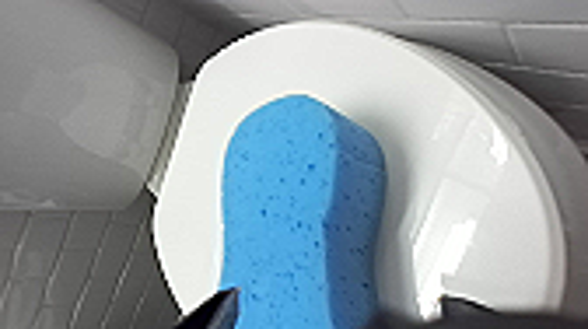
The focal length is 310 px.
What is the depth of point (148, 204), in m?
0.800
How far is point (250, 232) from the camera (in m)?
0.209
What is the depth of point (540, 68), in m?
0.273
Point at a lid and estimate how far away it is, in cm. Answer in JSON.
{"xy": [439, 176], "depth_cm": 19.3}
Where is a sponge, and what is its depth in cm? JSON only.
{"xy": [302, 218], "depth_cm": 18.3}
